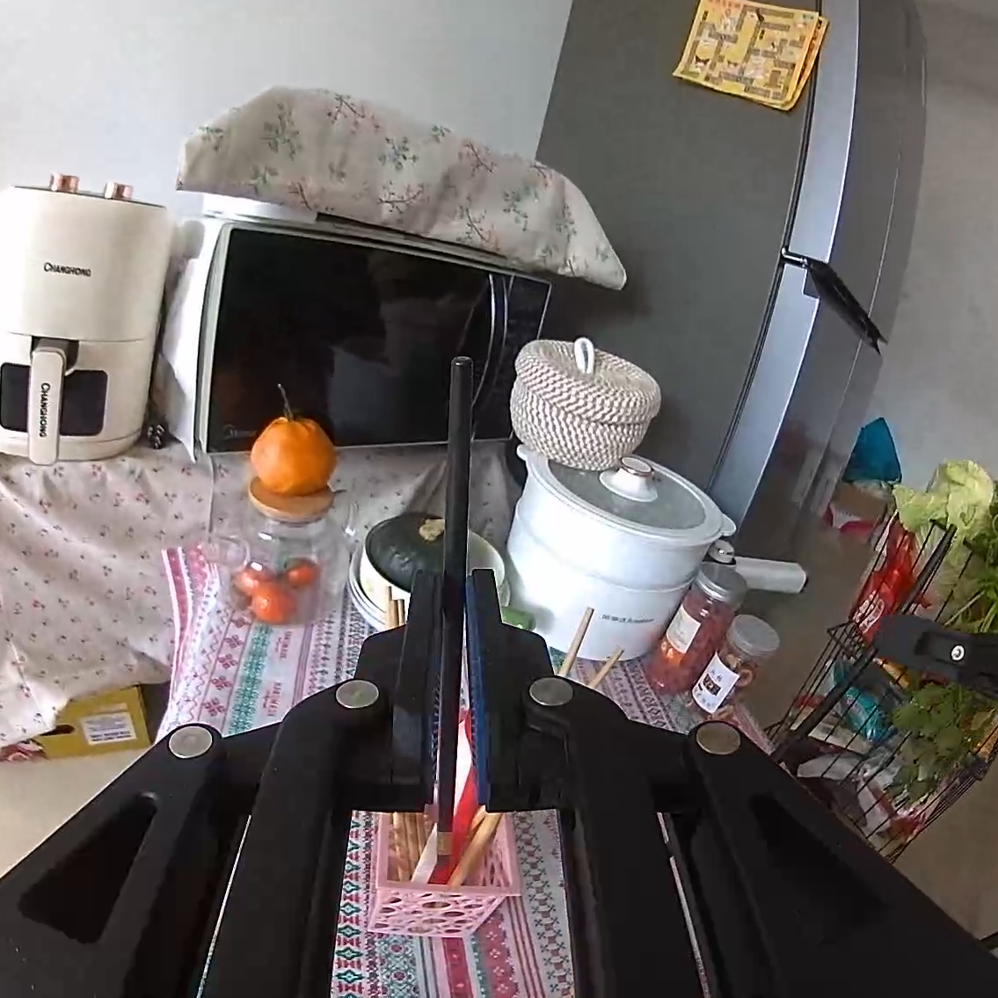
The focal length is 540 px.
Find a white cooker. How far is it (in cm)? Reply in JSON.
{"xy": [620, 539], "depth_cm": 49.4}
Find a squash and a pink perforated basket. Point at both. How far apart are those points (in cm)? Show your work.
Squash: pixel (293, 455), depth ≈ 47.9 cm
Pink perforated basket: pixel (405, 908), depth ≈ 22.5 cm
Offset in the image plane ≈ 28.4 cm
Depth offset = 47.9 - 22.5 = 25.4 cm
Distance = √(offset in the image plane² + depth offset²) = √(28.4² + 25.4²) = 38.1 cm
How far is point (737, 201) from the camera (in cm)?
67.3
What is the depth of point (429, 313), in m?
0.652
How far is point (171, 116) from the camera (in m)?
0.618
